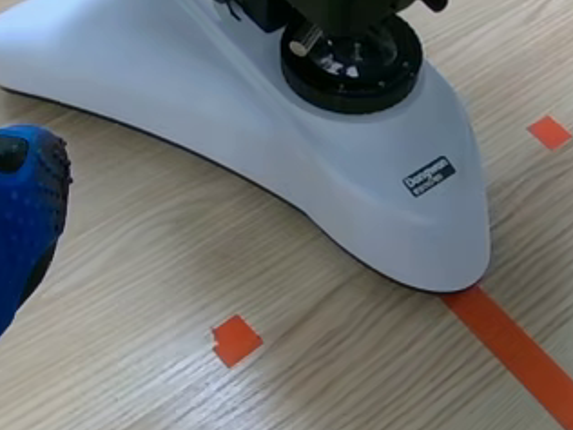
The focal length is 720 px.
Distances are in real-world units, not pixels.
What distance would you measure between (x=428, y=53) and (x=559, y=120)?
0.292ft

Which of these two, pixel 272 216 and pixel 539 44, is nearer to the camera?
pixel 272 216

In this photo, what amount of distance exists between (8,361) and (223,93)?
156 mm

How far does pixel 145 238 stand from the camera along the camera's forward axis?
35.9 centimetres

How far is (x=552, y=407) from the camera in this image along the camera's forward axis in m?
0.312

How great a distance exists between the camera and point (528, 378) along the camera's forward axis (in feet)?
1.047

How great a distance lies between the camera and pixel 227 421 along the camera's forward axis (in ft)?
1.010

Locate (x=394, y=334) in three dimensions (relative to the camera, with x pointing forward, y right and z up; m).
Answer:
(0.331, 0.049, -0.054)

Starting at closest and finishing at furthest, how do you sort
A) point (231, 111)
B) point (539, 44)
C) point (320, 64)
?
1. point (320, 64)
2. point (231, 111)
3. point (539, 44)

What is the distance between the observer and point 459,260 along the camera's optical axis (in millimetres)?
319

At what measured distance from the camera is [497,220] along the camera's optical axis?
0.367m

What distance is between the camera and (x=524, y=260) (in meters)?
0.354

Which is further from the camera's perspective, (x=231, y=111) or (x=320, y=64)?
(x=231, y=111)

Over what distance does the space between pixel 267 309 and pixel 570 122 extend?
0.690 feet

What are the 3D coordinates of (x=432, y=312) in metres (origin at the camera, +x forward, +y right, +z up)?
(0.337, 0.068, -0.046)

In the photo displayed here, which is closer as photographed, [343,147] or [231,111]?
[343,147]

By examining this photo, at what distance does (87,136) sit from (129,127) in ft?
0.077

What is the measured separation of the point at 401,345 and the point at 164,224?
132 millimetres

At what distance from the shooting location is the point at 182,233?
1.184 feet

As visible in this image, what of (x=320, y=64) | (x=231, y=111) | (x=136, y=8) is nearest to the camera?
(x=320, y=64)

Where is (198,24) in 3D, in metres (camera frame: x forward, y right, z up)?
(0.355, -0.044, 0.096)

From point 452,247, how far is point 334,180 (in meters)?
0.059

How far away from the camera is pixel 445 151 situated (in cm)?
31.7
